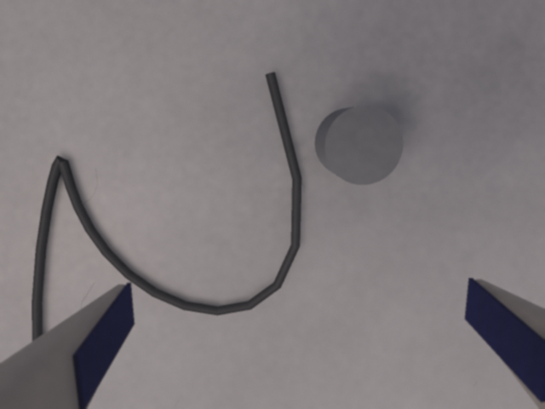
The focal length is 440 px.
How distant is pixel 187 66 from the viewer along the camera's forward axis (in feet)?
0.727

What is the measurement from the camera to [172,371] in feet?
0.826

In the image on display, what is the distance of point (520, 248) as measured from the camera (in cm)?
24.7

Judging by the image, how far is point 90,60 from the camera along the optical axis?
0.719 feet

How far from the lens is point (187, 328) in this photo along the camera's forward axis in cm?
24.7

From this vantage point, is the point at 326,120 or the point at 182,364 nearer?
the point at 326,120

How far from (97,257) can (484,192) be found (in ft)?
0.694

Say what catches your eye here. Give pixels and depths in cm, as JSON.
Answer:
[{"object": "cylinder", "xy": [359, 144], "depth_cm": 19.9}]

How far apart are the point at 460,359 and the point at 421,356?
0.023 m

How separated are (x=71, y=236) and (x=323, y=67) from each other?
158 mm

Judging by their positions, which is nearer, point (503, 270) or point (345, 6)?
point (345, 6)

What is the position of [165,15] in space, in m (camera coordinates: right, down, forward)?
(-0.052, -0.092, 0.217)

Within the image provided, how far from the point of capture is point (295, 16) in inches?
8.64

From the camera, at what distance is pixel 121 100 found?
8.79 inches

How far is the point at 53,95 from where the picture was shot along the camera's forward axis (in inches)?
8.72

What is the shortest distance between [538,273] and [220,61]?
0.210 meters

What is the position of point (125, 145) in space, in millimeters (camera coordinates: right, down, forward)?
(-75, -30, 227)
